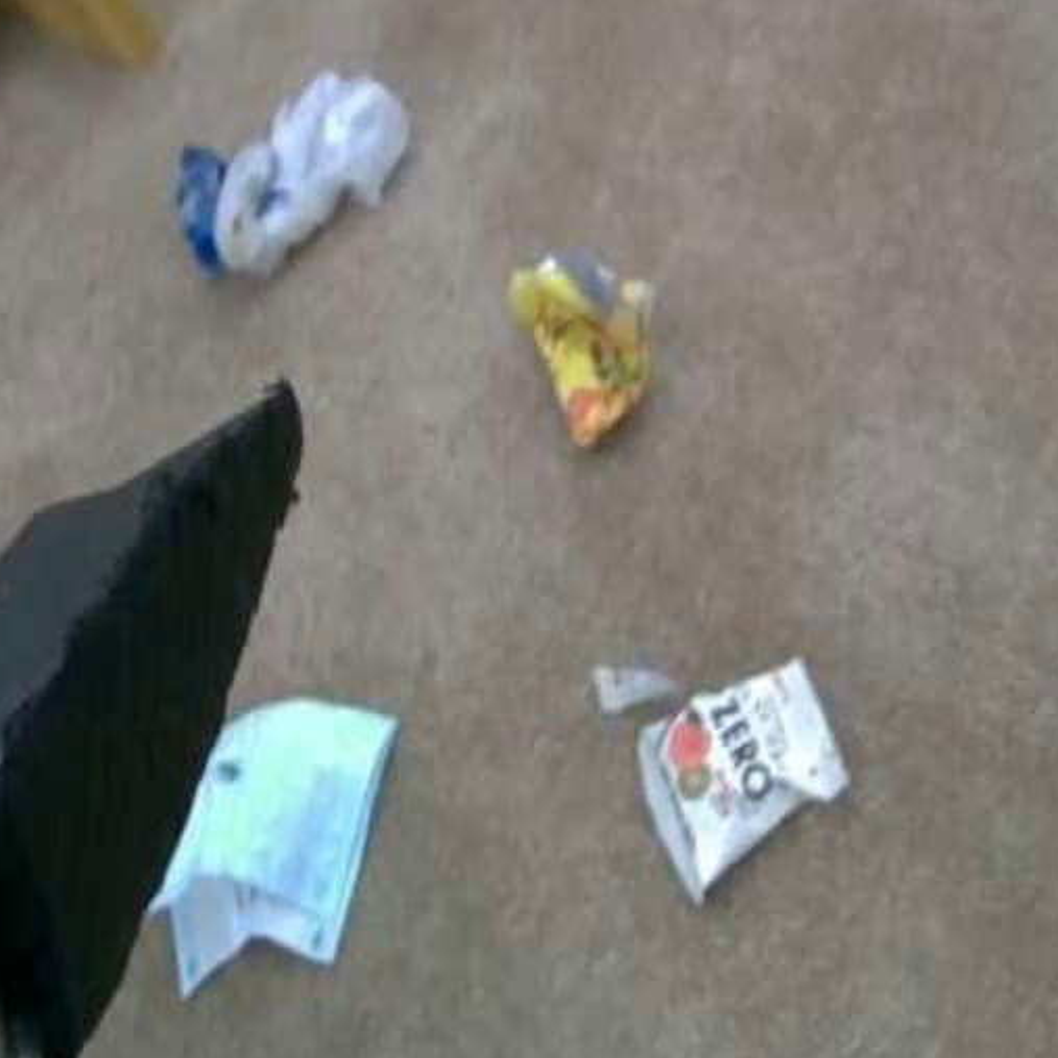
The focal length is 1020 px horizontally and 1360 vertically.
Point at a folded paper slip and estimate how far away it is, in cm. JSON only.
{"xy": [282, 835], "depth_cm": 44.8}
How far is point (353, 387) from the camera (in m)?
0.580
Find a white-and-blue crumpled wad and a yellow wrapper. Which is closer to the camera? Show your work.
White-and-blue crumpled wad: pixel (291, 170), depth: about 62.6 cm
Yellow wrapper: pixel (591, 349), depth: about 51.6 cm
Depths: 51.6 < 62.6
Closer to the camera: yellow wrapper
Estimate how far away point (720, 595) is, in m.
0.453
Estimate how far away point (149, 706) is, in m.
0.089
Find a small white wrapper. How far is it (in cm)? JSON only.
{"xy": [737, 760], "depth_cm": 40.3}
